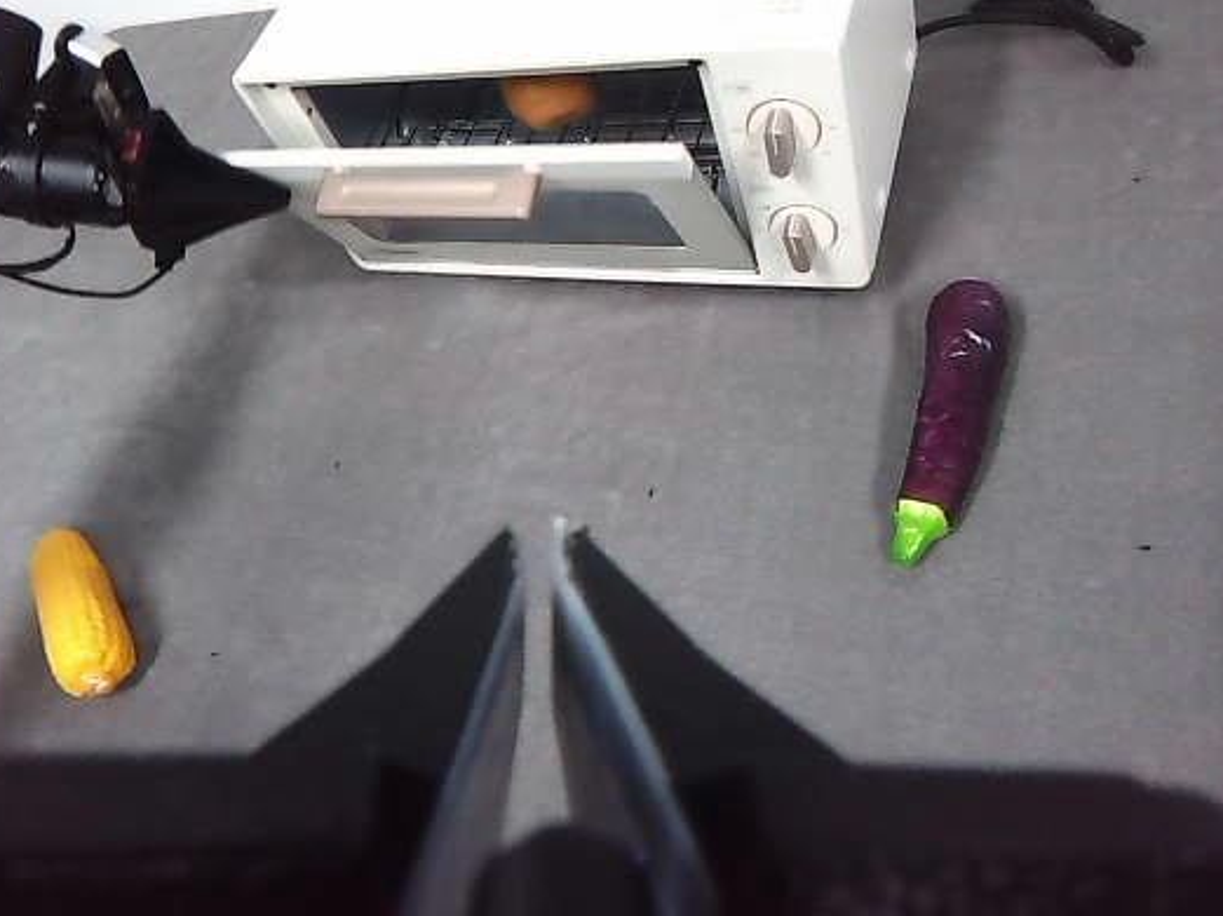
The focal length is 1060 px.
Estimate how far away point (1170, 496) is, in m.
0.522
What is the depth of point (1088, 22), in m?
0.706
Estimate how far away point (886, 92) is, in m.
0.617
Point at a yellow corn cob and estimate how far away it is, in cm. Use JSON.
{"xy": [80, 611], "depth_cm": 63.0}
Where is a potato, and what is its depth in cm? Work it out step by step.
Pixel: (552, 102)
Endpoints: (509, 105), (595, 100)
Size in pixels = sqrt((595 - 509)^2 + (105 - 100)^2) = 86 px
Real size: about 5.1 cm
Distance = focal length * real size / size in pixels = 1060 * 5.1 / 86 = 62.9 cm
